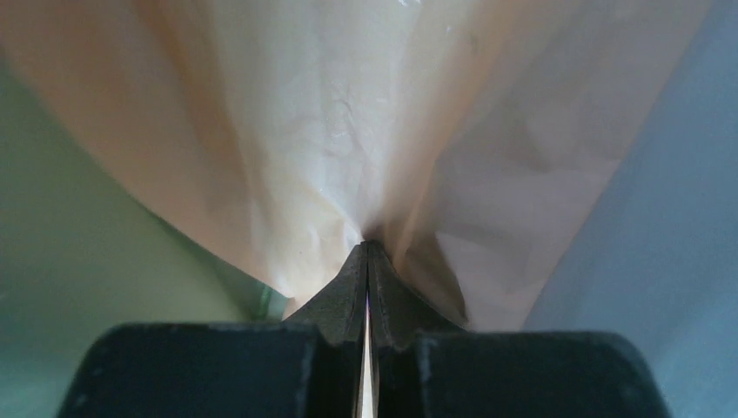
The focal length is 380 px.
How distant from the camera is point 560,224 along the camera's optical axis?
4.34 inches

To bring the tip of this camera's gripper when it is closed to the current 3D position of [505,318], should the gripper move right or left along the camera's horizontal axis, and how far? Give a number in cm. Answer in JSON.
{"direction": "right", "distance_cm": 4.8}

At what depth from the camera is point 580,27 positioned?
0.292ft

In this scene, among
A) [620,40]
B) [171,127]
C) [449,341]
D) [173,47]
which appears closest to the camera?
[449,341]

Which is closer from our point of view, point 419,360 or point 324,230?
point 419,360

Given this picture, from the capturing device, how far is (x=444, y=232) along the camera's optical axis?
0.13 m

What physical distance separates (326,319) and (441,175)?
0.07 metres

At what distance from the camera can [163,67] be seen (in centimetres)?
14.8

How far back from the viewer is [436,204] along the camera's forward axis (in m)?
0.13

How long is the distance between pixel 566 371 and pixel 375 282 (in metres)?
0.07

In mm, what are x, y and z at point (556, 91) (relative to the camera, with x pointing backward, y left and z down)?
(-99, -49, -31)

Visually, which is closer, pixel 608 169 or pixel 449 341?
pixel 449 341

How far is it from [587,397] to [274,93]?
0.14 meters

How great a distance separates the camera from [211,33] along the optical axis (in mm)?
132

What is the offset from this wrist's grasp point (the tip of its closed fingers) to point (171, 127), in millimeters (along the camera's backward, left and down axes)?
(-15, 87, -53)

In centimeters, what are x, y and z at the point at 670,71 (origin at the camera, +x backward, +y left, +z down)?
(-8.2, -6.6, -3.1)

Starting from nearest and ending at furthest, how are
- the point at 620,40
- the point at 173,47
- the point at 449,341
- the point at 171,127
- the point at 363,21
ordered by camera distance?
1. the point at 449,341
2. the point at 620,40
3. the point at 363,21
4. the point at 173,47
5. the point at 171,127

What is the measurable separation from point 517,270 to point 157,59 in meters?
0.16

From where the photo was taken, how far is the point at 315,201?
0.519ft

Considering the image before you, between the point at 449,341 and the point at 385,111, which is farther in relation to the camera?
the point at 385,111

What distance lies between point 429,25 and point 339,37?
1.20 inches

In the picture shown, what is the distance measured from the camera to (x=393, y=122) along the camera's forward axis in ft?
0.41

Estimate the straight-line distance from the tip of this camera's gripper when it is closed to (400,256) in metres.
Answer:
0.01

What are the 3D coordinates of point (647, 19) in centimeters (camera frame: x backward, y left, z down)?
(-8.2, -6.1, -4.2)

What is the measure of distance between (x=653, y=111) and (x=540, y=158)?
2.9 centimetres

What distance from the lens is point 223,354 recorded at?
31 mm
